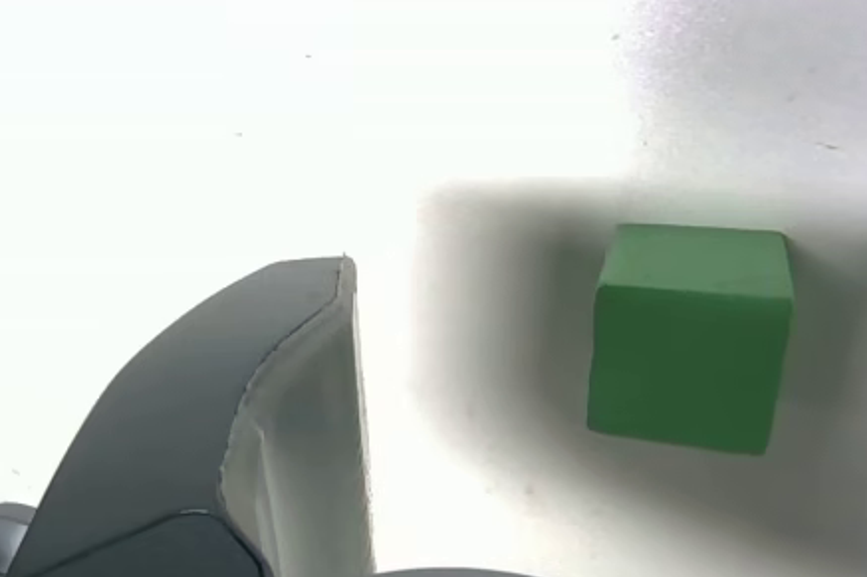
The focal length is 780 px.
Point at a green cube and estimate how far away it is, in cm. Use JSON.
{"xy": [691, 338], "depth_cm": 16.8}
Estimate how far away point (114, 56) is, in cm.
23.6
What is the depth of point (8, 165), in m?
0.273
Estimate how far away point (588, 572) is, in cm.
25.8
